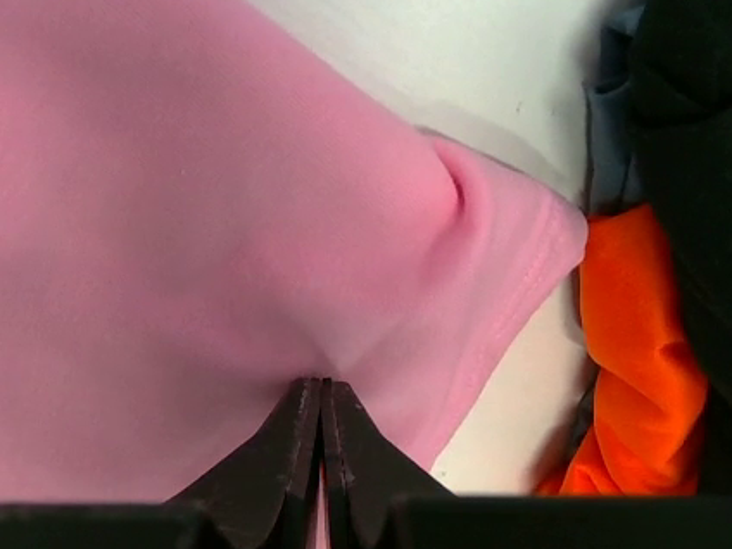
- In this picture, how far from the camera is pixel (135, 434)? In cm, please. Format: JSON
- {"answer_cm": 13.9}
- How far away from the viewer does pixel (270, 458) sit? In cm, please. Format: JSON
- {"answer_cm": 9.5}
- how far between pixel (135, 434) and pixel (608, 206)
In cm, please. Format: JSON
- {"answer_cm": 14.2}
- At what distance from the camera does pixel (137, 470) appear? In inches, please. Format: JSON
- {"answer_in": 5.6}
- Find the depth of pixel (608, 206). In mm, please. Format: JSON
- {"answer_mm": 200}
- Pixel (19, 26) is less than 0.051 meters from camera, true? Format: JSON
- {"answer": false}
